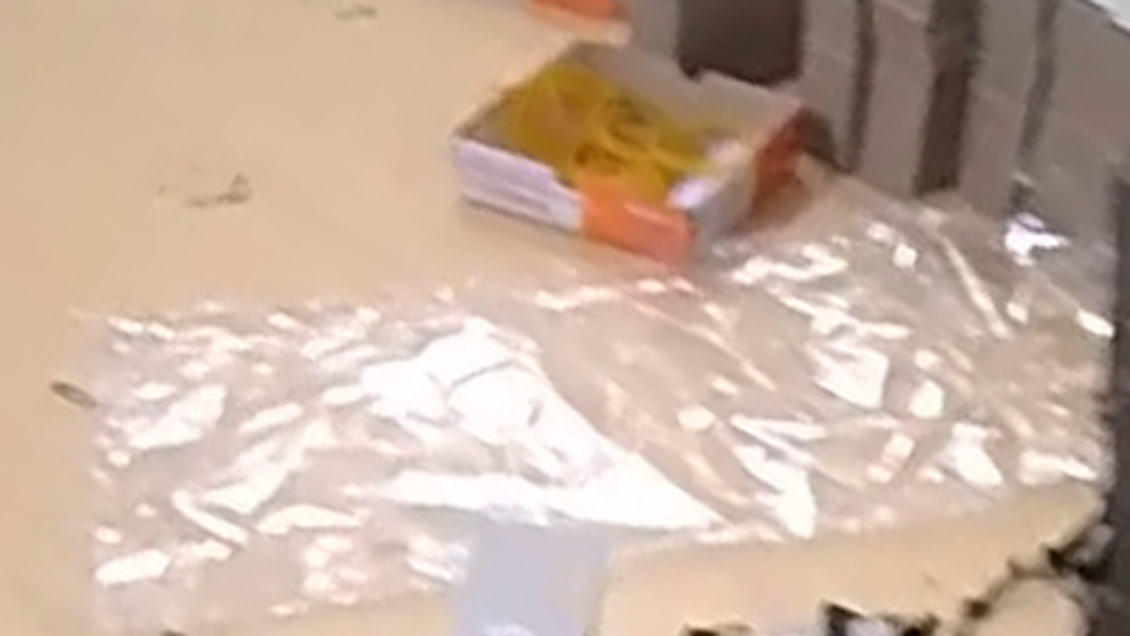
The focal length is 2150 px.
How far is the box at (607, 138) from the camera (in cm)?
87.4
